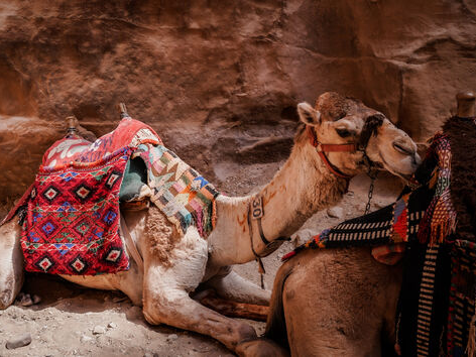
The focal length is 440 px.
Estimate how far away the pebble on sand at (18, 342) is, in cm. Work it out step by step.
Opposite edges: (5, 346), (31, 338)
True size ~ 15.7 cm
Size in pixels = sqrt((31 - 5)**2 + (346 - 338)**2) = 27 px
Distance from the camera = focal length * true size / size in pixels = 440 * 15.7 / 27 = 255.9 cm
